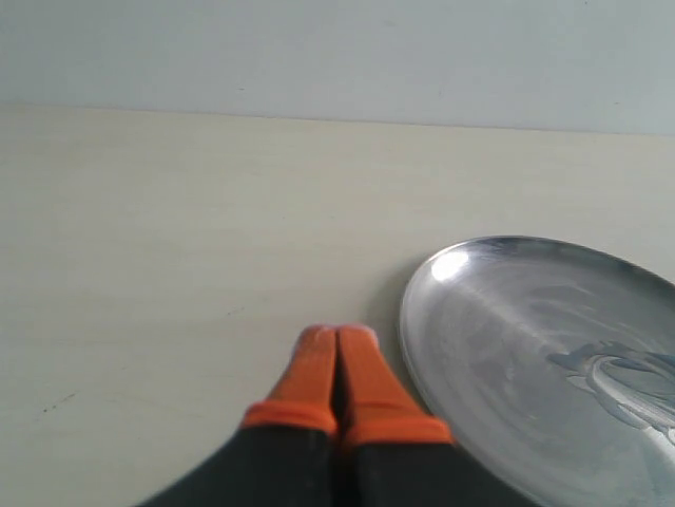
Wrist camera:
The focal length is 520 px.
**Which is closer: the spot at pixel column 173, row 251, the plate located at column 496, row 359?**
The plate located at column 496, row 359

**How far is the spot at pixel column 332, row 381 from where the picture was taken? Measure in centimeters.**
9.4 centimeters

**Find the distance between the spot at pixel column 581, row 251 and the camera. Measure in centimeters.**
44.8 centimeters

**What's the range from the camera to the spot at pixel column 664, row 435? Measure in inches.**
12.5 inches

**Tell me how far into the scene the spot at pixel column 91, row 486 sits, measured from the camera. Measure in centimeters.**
26.1 centimeters

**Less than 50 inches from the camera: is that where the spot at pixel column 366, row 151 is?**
Yes

